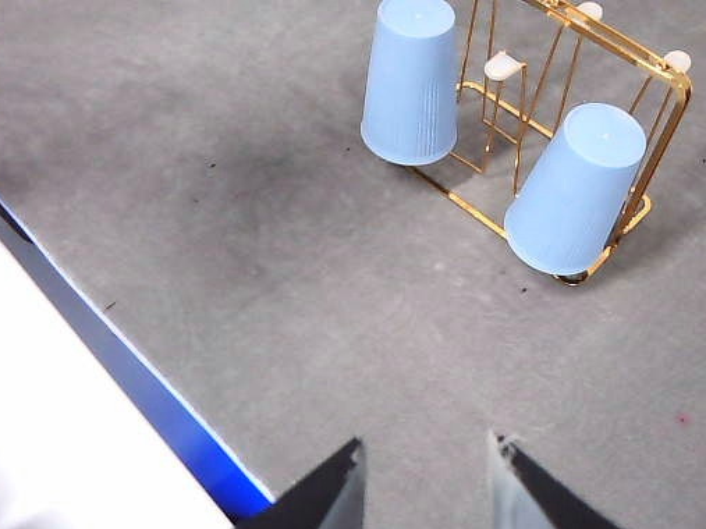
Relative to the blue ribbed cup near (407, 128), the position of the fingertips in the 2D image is lower.
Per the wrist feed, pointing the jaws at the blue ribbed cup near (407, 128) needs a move up.
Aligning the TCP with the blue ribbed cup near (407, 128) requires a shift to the left.
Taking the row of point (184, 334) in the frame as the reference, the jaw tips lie below it.
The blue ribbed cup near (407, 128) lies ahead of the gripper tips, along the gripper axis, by 406 mm.
